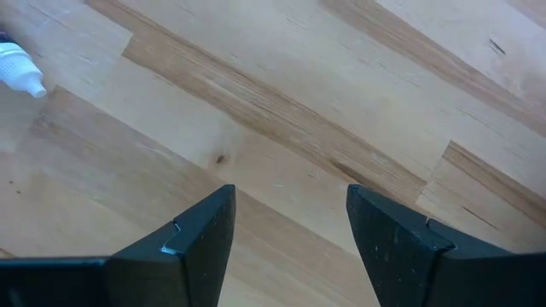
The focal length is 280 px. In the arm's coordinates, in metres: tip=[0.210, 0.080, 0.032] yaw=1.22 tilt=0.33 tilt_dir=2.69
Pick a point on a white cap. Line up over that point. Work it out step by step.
White cap: at (21, 75)
Going straight down, the gripper lands at: (288, 184)
Gap right in the picture ~ -0.128 m
Gap up in the picture ~ 0.053 m
Picture right, in the arm's axes = (cos(yaw), sin(yaw)) = (cos(1.22), sin(1.22)) = (0.344, 0.939)
Picture up, in the arm's axes = (-sin(yaw), cos(yaw)) = (-0.939, 0.344)
Move = gap right * picture right + gap up * picture up = -0.128 * (0.344, 0.939) + 0.053 * (-0.939, 0.344) = (-0.094, -0.102) m
Goal = tip + move = (0.210, 0.080) + (-0.094, -0.102) = (0.116, -0.022) m
Length of the move = sqrt((-0.094)**2 + (-0.102)**2) = 0.139 m
Lined up already (within 0.02 m)? 0.139 >= 0.02, so no
